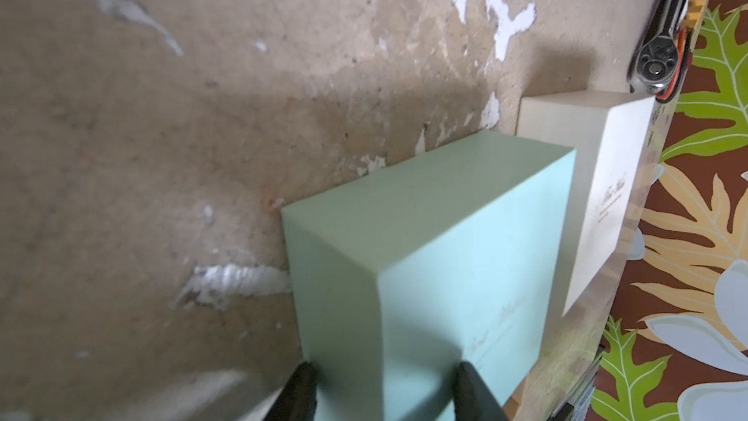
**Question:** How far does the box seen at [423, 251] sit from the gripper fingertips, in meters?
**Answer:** 0.049

